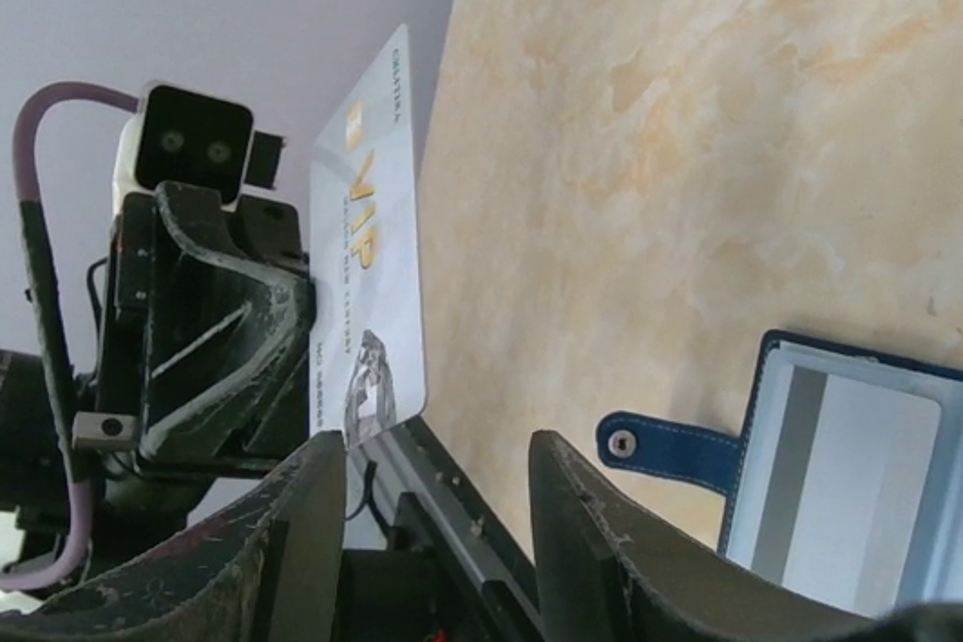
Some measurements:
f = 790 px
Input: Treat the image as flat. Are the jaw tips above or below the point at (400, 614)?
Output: above
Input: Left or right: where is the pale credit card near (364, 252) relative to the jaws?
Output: left
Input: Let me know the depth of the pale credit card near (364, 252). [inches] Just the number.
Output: 6.7
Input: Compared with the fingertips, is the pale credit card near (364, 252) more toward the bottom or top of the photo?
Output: top
